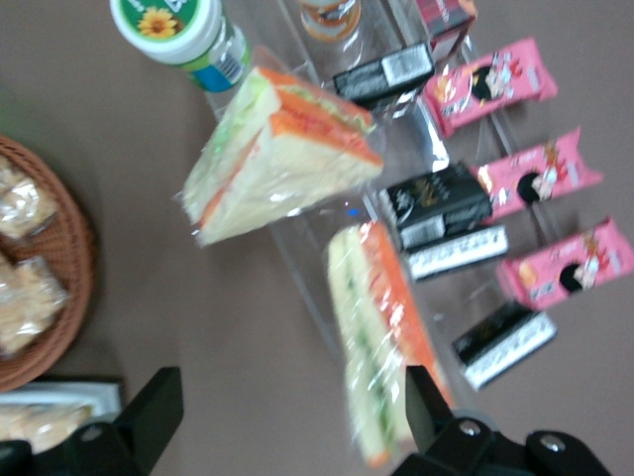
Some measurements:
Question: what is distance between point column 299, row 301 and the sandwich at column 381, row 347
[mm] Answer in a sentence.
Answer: The straight-line distance between point column 299, row 301 and the sandwich at column 381, row 347 is 238 millimeters.

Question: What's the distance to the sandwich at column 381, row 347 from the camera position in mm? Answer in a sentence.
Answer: Along the camera's viewing axis, the sandwich at column 381, row 347 is 214 millimeters out.

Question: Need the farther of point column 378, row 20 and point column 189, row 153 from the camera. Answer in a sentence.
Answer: When point column 378, row 20 and point column 189, row 153 are compared by camera distance, the farther is point column 189, row 153.

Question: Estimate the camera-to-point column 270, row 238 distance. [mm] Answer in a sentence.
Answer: Relative to the camera, point column 270, row 238 sits at a depth of 440 millimeters.

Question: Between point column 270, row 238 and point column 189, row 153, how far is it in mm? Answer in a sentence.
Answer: The 3D distance between point column 189, row 153 and point column 270, row 238 comes to 136 millimeters.

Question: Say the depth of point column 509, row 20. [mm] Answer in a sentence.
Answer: Looking through the camera, point column 509, row 20 is about 401 millimeters away.

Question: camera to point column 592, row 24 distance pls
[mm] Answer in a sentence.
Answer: The depth of point column 592, row 24 is 396 millimeters.

